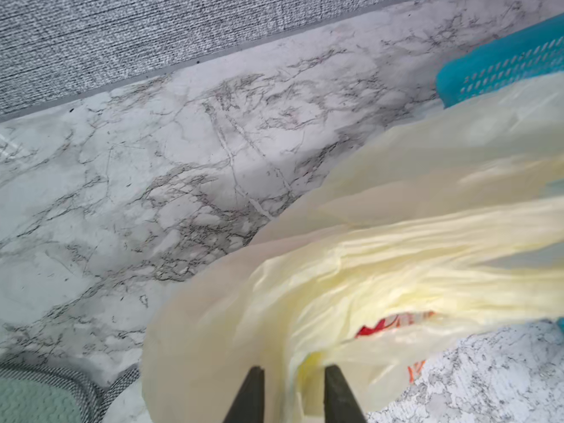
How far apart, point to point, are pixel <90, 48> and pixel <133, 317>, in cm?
39 cm
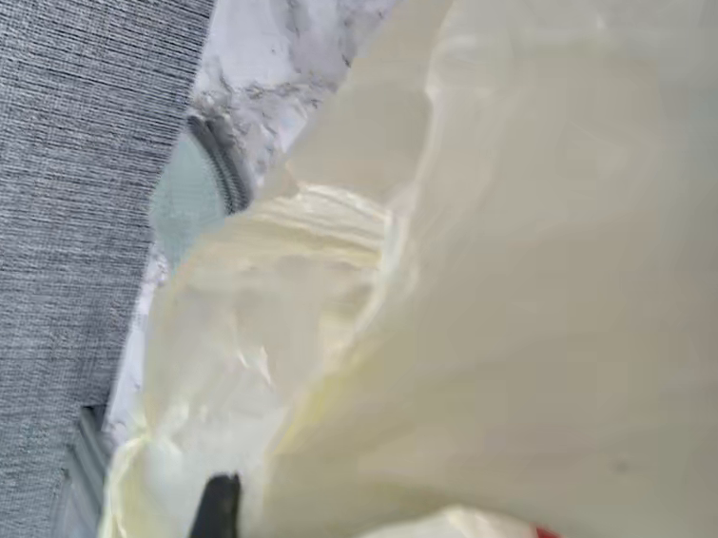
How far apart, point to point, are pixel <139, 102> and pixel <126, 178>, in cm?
8 cm
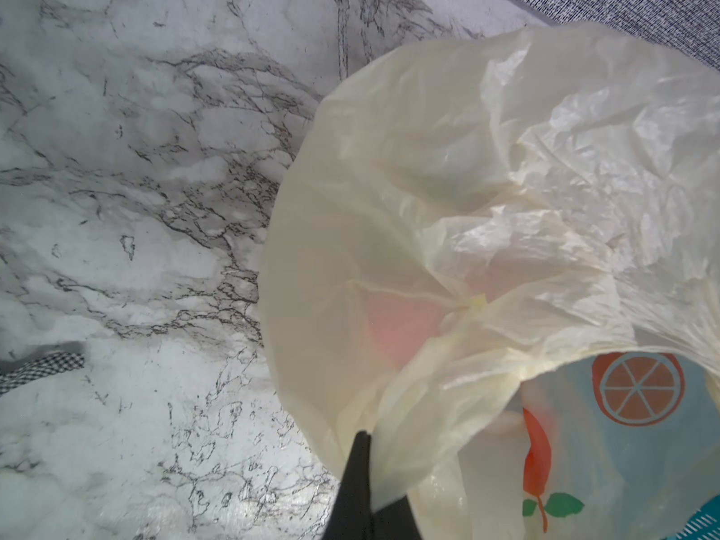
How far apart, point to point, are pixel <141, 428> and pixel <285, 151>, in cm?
21 cm
